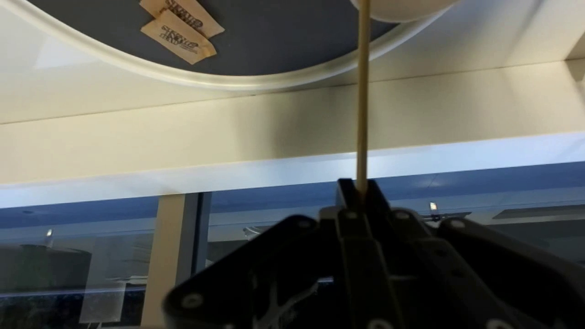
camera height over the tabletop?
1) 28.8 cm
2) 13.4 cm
1)
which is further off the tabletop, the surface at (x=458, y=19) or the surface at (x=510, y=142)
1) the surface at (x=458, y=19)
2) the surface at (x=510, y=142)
2)
